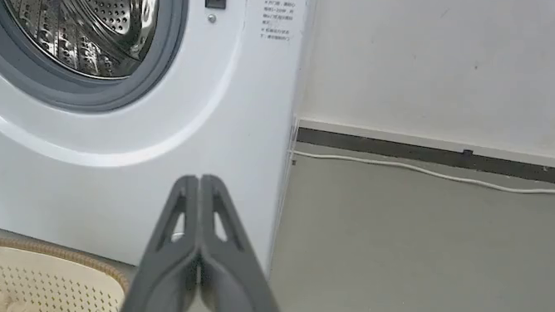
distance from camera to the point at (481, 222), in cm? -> I'd say 93.9 cm.
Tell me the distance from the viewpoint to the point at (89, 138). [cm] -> Roughly 54.8 cm.
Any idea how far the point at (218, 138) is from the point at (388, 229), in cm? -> Around 51.5 cm, point to point.
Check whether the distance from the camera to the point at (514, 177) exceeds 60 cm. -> yes
